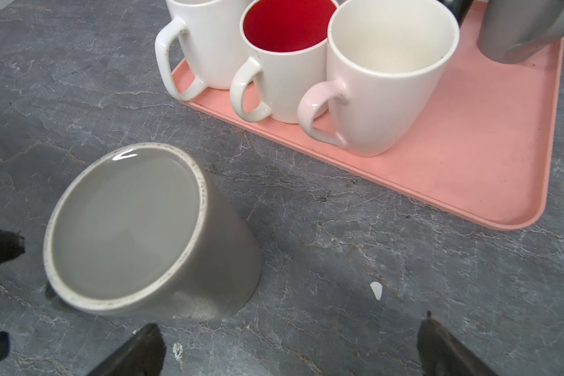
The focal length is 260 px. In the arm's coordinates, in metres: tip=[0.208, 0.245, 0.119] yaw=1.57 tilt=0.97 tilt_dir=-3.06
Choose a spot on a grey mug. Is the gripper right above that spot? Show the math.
Grey mug: at (152, 240)
Where the gripper would land: (305, 339)
Error right in the image ≈ -0.063 m
Error up in the image ≈ 0.037 m
Image right, in the arm's axes = (cos(yaw), sin(yaw)) = (cos(1.57), sin(1.57)) = (0.001, 1.000)
Image up, in the arm's axes = (-sin(yaw), cos(yaw)) = (-1.000, 0.001)
Move = error right * image right + error up * image up = -0.063 * (0.001, 1.000) + 0.037 * (-1.000, 0.001) = (-0.037, -0.063) m
Target = tip + move = (0.208, 0.245) + (-0.037, -0.063) = (0.171, 0.182) m
Length of the move = sqrt((-0.037)^2 + (-0.063)^2) = 0.073 m
Lined up (within 0.02 m)? 0.073 >= 0.02, so no
